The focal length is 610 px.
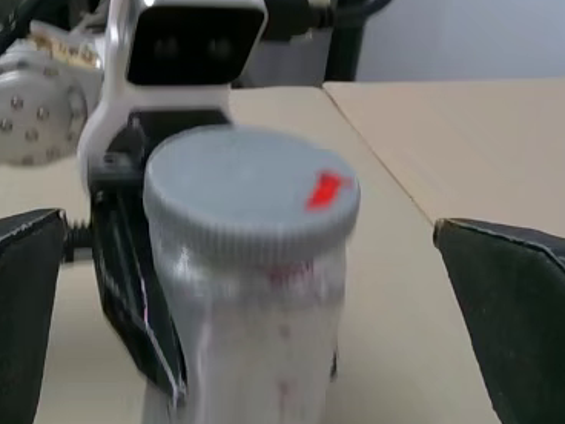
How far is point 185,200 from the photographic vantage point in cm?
13.1

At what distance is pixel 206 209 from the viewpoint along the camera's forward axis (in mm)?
129

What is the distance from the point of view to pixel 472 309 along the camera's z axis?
99mm

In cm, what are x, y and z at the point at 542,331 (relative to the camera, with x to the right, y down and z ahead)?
(3.2, 1.5, 8.1)

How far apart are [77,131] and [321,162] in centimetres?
14.8

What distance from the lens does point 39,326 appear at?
0.086m

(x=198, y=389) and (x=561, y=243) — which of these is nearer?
(x=561, y=243)

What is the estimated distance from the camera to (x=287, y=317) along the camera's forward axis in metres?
0.140

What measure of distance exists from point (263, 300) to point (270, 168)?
3.2cm

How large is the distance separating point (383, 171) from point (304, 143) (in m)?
0.421

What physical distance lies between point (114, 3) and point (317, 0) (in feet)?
0.243

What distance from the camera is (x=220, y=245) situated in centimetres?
12.8

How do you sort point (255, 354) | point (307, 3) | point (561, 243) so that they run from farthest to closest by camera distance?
1. point (307, 3)
2. point (255, 354)
3. point (561, 243)

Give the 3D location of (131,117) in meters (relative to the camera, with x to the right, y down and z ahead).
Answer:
(-0.053, -0.033, 0.208)

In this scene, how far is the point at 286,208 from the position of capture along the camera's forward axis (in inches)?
5.29

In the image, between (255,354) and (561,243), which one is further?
(255,354)

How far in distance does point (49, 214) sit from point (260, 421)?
0.289ft

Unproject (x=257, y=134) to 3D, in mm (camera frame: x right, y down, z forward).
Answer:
(-7, -21, 166)

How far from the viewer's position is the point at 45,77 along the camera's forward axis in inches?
9.56

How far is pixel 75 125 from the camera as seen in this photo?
25.8 centimetres

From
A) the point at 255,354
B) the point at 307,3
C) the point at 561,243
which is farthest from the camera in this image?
the point at 307,3

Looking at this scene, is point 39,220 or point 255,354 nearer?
point 39,220

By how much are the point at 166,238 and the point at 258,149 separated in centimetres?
3.7
